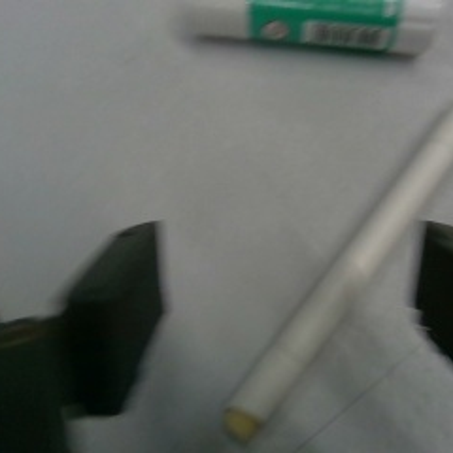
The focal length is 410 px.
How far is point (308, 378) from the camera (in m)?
0.136
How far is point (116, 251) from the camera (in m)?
0.084
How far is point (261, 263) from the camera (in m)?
0.148
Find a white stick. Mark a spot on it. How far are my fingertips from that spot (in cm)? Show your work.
Where the fingertips would meet: pixel (284, 257), depth ~ 11.2 cm
White stick: pixel (270, 380), depth ~ 12.6 cm
Ahead = object depth - fingertip depth = 12.6 - 11.2 = 1.4 cm
Right of the fingertips ~ -0.3 cm
Down from the fingertips ~ 3.9 cm
Total distance = sqrt(ahead**2 + right**2 + down**2) = sqrt(1.4**2 + (-0.3)**2 + 3.9**2) = 4.2 cm
